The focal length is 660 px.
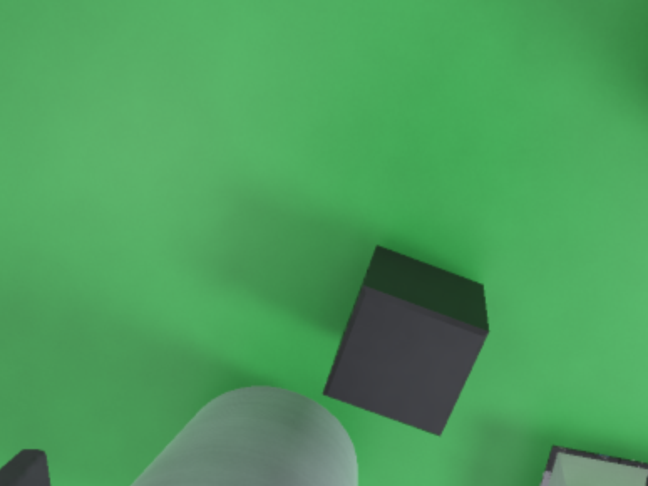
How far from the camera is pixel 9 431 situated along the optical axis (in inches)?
8.44

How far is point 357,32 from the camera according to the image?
0.514 feet

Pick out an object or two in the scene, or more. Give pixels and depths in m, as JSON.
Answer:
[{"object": "cube", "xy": [409, 342], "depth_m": 0.147}]

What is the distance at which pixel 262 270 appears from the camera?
18.1 centimetres

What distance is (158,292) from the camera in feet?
0.621

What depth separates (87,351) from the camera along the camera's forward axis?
0.655ft

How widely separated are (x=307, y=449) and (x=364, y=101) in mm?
89

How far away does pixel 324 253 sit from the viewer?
0.177 meters

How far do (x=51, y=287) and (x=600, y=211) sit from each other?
5.96 inches

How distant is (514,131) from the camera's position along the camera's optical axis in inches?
6.18

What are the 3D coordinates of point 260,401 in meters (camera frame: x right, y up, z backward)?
(-0.017, -0.044, -0.184)

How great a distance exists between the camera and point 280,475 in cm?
15.3

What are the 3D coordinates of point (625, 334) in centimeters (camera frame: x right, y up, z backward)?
(8.1, -2.5, -16.8)
